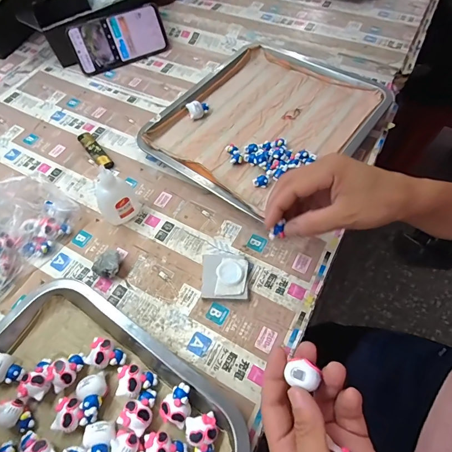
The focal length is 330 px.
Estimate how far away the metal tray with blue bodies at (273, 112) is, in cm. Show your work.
Edge pixels: (137, 141), (391, 98)
True size across the line of sight ~ 38.7 cm
Size in pixels = sqrt((391 - 137)**2 + (141 - 98)**2) = 258 px
Depth = focal length * true size / size in pixels = 330 * 38.7 / 258 = 49.5 cm
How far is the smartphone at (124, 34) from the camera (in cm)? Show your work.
Edge pixels: (73, 51), (162, 21)
True size across the line of sight ~ 16.8 cm
Size in pixels = sqrt((162 - 73)**2 + (51 - 21)**2) = 94 px
Depth = focal length * true size / size in pixels = 330 * 16.8 / 94 = 59.0 cm
